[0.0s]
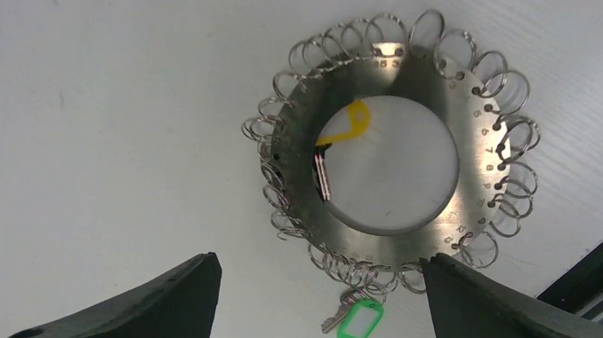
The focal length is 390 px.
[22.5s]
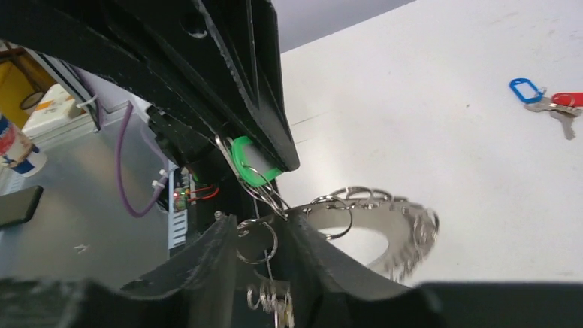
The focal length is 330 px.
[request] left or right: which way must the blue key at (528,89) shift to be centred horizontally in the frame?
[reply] Left.
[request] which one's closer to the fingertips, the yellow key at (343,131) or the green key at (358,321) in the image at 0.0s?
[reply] The yellow key.
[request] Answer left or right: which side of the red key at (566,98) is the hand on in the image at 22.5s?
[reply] Left.
